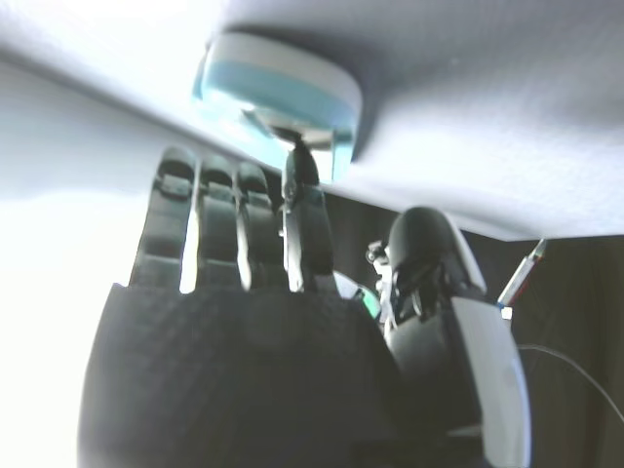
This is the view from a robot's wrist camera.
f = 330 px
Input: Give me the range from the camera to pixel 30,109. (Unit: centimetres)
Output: About 34.1 centimetres from the camera.
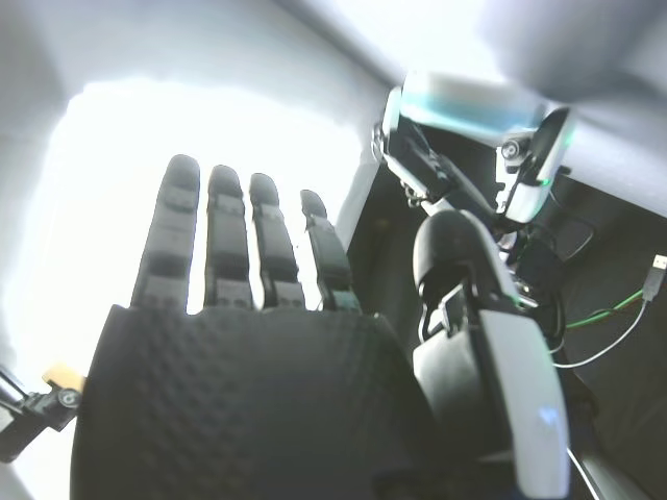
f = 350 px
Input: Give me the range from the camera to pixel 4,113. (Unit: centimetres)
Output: About 29.4 centimetres from the camera.
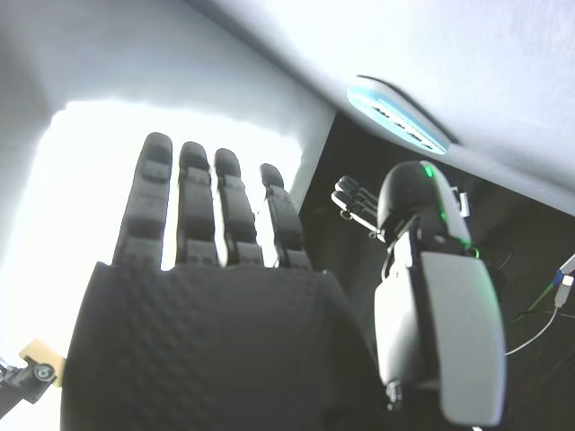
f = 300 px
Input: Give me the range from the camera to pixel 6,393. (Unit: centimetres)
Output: About 33.9 centimetres from the camera.
